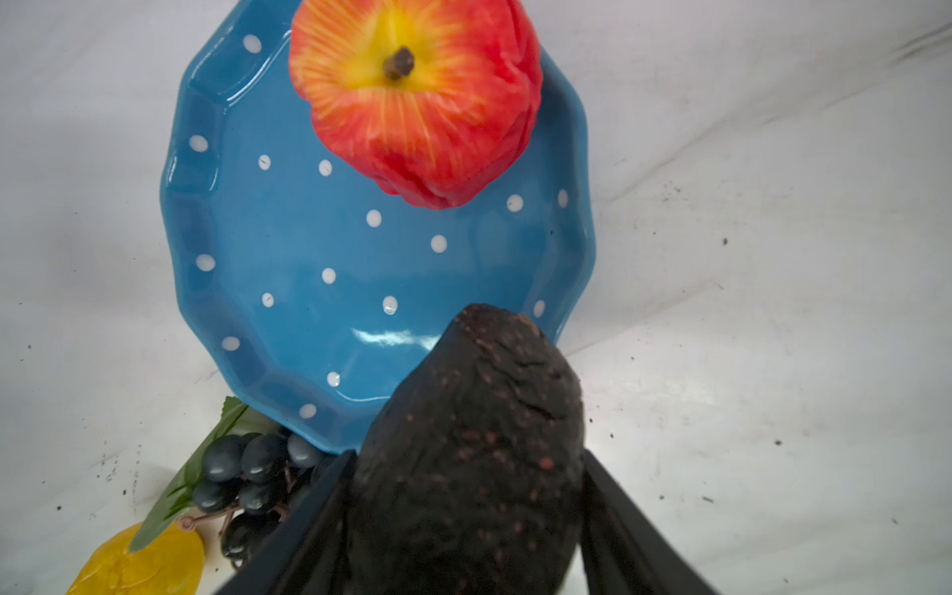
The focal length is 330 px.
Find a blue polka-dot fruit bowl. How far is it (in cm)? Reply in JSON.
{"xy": [325, 279], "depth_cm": 16.0}
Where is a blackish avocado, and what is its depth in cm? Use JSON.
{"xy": [464, 519], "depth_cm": 6.2}
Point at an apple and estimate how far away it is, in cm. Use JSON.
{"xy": [418, 77], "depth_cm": 7.8}
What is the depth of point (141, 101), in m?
0.18
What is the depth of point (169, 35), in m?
0.17
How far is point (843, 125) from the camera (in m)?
0.12
